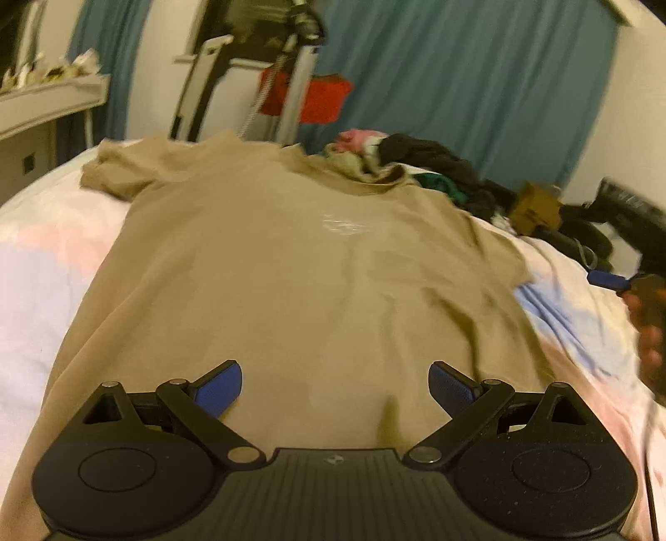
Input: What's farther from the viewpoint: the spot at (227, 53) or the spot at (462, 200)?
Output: The spot at (462, 200)
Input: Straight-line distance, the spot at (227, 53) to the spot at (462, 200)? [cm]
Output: 103.6 cm
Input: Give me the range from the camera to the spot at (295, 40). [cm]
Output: 71.9 cm
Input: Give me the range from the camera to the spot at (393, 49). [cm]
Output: 109.6 cm
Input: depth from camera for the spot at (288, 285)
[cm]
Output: 25.4 cm
